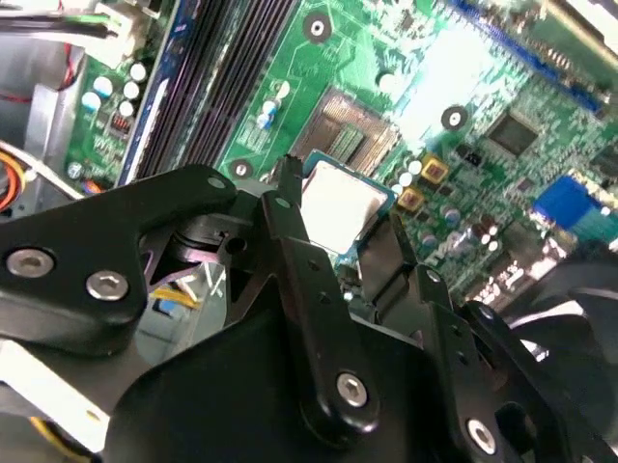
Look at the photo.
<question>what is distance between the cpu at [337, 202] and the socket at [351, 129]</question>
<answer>about 48 mm</answer>
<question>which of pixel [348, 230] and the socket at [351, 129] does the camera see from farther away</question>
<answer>the socket at [351, 129]</answer>
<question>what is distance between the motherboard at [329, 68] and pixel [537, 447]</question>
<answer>about 151 mm</answer>
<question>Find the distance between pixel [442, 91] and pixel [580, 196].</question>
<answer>about 83 mm</answer>
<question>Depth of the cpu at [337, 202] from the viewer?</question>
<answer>about 150 mm</answer>
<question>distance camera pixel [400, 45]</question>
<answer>about 161 mm</answer>
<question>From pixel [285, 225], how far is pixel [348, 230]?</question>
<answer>about 57 mm</answer>
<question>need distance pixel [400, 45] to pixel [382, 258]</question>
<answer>about 92 mm</answer>
